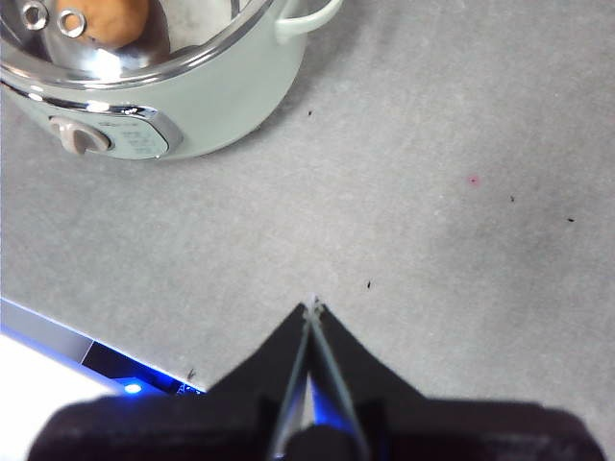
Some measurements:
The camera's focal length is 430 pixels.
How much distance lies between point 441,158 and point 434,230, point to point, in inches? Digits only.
2.7
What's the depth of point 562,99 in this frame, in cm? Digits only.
40.7
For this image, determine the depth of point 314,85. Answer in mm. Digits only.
409
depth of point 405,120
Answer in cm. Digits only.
40.3
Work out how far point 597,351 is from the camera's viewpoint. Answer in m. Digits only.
0.362
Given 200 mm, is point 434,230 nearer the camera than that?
no
